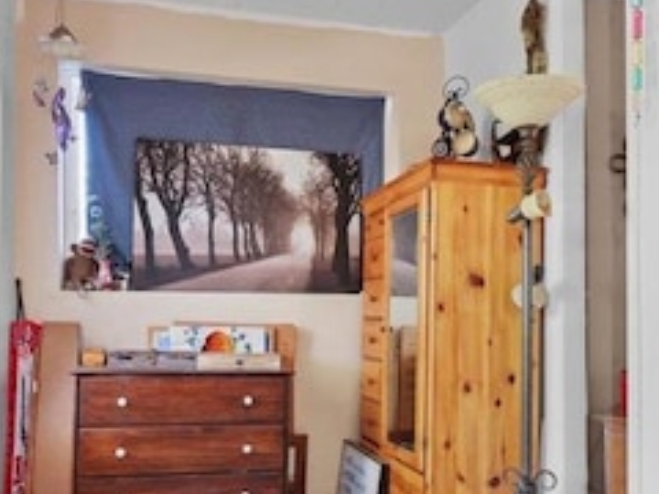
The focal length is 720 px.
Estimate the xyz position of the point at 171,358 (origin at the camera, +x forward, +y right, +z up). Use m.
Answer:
(3.22, -0.70, -0.51)

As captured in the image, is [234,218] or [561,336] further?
[234,218]

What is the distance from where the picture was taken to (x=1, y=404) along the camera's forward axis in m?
3.06

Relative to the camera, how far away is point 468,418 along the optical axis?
2.83 metres

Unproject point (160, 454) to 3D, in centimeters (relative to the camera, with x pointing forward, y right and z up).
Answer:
(299, -70, -88)

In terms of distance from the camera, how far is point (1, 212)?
311 centimetres

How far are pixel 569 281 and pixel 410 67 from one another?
64.1 inches

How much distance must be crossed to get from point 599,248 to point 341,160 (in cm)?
141

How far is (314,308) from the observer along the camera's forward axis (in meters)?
3.73

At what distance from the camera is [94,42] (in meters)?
3.63

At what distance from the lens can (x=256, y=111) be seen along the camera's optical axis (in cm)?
378

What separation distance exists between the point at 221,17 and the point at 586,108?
6.06ft

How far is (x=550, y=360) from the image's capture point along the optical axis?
295 centimetres

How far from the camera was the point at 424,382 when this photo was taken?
112 inches

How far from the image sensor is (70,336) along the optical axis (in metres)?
3.29

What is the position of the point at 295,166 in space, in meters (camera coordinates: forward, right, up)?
(3.79, -0.17, 0.40)

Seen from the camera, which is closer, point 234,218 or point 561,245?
point 561,245

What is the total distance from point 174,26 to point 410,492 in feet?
8.20

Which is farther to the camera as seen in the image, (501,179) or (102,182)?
(102,182)

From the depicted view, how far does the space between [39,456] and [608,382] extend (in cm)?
250

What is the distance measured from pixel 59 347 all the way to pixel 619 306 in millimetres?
2488
